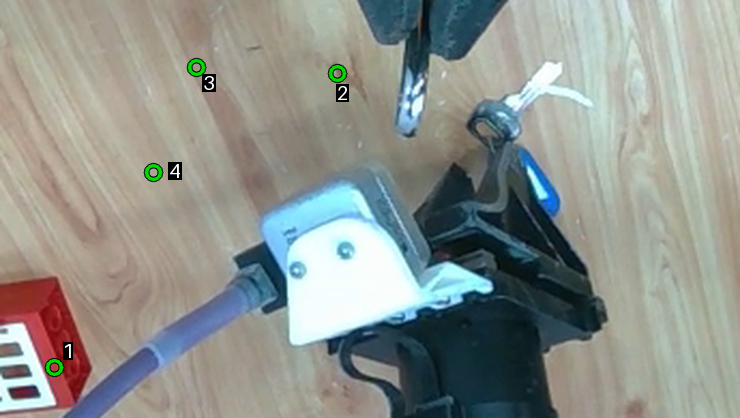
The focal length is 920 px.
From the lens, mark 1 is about 48.8 cm away.
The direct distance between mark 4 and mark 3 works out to 6.3 cm.
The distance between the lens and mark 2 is 43.3 cm.
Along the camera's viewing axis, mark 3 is 43.3 cm out.
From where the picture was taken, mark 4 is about 46.4 cm away.
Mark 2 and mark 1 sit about 21.6 cm from each other.
